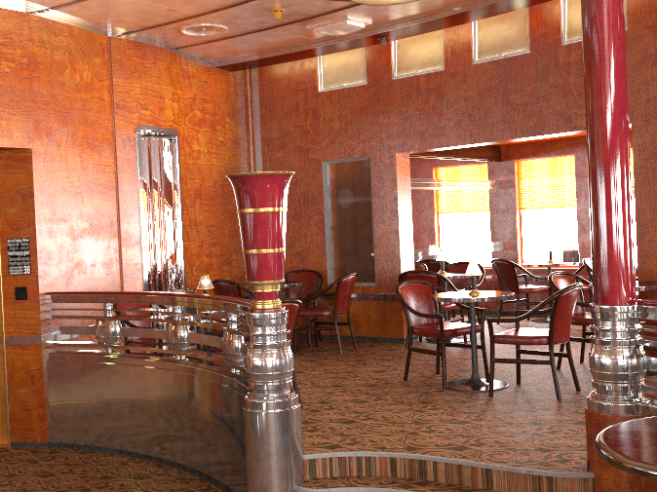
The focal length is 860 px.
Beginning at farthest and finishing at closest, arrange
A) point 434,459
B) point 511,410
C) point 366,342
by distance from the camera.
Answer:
point 366,342
point 511,410
point 434,459

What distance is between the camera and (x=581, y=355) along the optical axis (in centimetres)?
770

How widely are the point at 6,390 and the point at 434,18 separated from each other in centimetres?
498

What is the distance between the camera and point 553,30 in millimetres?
8010

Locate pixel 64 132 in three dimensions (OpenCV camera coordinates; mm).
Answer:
(-2255, -967, 7277)

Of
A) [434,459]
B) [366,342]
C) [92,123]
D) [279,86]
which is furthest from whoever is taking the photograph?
[279,86]

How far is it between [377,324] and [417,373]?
213 centimetres

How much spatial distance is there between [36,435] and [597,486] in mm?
4528

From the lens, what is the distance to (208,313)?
19.8ft

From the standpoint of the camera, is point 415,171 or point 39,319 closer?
point 39,319

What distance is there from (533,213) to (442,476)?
7.14m

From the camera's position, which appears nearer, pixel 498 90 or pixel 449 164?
pixel 498 90

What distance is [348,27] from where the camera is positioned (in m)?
8.04

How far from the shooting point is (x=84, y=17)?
7.33 metres

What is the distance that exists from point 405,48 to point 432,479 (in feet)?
18.3

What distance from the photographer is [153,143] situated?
8.67m

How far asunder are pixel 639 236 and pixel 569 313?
5.09 ft

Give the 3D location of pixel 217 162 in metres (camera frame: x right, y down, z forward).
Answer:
(-1.25, -0.95, 9.69)

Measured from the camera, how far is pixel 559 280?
7.59 metres

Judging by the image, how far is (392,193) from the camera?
9.40 metres

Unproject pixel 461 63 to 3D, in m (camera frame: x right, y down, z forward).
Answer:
(1.33, -1.83, 8.77)

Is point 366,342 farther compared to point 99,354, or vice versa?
point 366,342

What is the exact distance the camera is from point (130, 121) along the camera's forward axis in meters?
8.05
